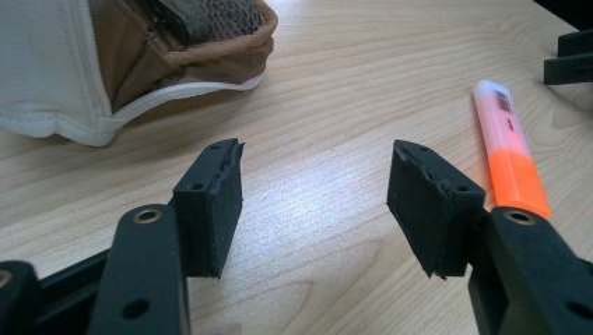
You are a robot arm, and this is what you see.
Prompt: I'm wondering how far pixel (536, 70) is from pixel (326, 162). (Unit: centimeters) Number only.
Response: 28.4

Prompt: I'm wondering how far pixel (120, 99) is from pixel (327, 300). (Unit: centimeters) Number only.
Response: 11.1

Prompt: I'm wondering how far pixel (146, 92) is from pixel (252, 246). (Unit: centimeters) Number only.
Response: 7.4

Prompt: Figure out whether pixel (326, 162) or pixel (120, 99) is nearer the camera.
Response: pixel (120, 99)

